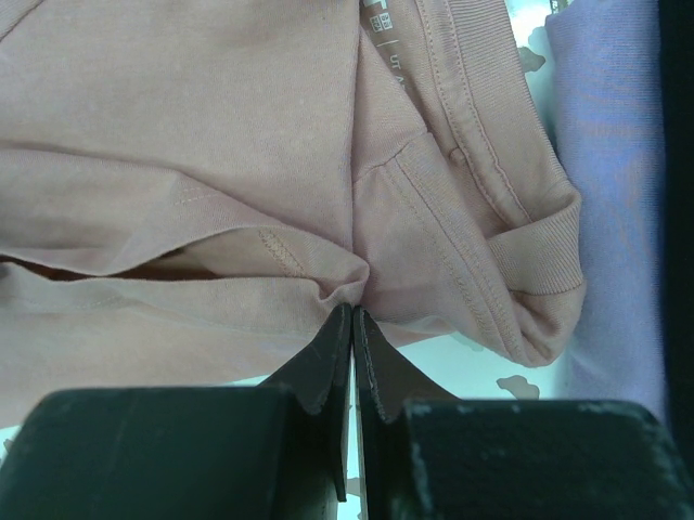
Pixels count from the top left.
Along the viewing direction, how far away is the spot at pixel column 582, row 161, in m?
0.128 meters
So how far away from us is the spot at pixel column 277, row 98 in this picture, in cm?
14.8 centimeters
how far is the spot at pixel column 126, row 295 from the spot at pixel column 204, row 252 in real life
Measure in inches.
1.6 inches
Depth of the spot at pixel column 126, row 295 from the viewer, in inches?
6.9 inches
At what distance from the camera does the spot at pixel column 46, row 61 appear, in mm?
155 millimeters
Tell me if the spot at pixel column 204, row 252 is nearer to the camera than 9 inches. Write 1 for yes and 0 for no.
1
